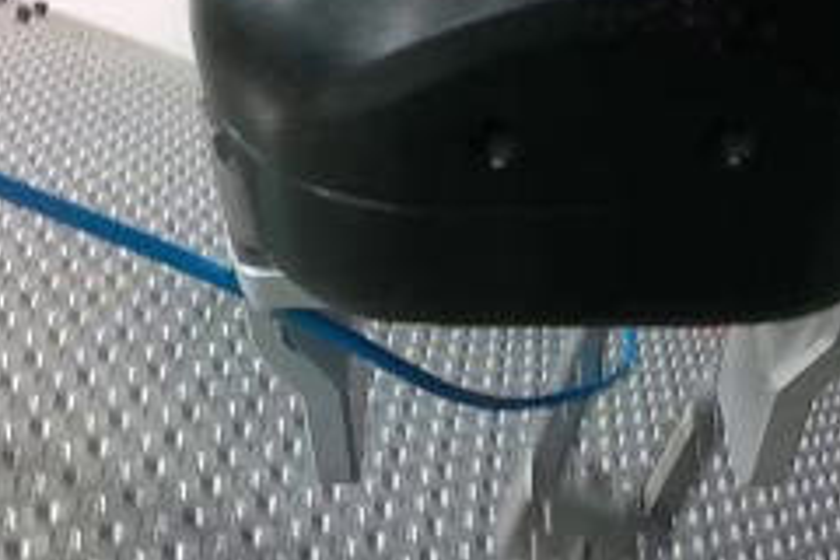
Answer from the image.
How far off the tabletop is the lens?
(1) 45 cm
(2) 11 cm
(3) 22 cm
3
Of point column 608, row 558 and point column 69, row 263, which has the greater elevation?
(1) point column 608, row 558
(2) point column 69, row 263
1
